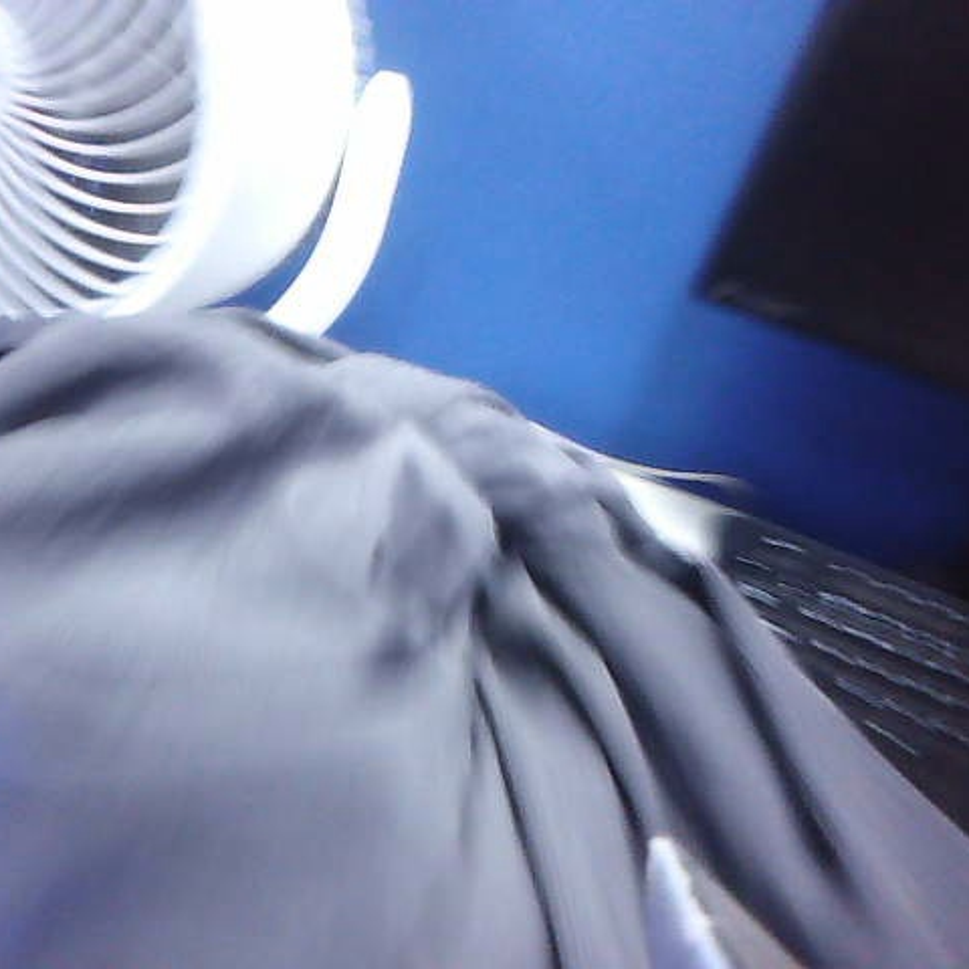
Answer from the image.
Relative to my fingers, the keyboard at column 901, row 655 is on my right.
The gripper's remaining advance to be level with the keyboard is 26.2 centimetres.
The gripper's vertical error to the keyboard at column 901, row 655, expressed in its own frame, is 18.6 centimetres down.
